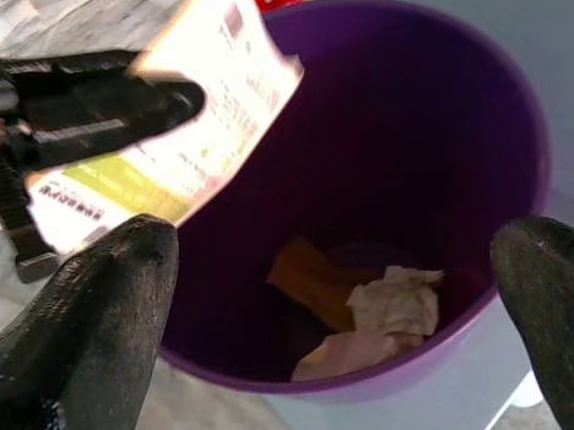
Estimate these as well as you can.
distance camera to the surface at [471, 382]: 49.6 cm
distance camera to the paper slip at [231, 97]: 23.7 cm
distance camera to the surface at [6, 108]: 16.0 cm
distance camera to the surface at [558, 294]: 7.9 cm
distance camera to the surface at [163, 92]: 19.4 cm
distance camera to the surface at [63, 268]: 7.5 cm
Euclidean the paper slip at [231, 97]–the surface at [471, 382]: 40.2 cm
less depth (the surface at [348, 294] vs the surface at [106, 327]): the surface at [106, 327]
